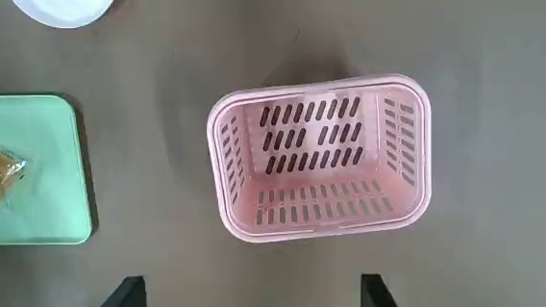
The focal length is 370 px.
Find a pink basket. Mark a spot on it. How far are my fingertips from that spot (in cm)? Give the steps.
Where the fingertips would meet: at (256, 277), depth ≈ 15.6 cm
Pink basket: at (326, 159), depth ≈ 62.1 cm
Ahead = object depth - fingertip depth = 62.1 - 15.6 = 46.5 cm
Right of the fingertips ≈ 9.1 cm
Down from the fingertips ≈ -3.4 cm
Straight-line distance = √(ahead² + right² + down²) = √(46.5² + 9.1² + (-3.4)²) = 47.5 cm
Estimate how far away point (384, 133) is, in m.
0.589
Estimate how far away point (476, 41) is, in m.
0.569
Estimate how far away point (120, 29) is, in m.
0.575
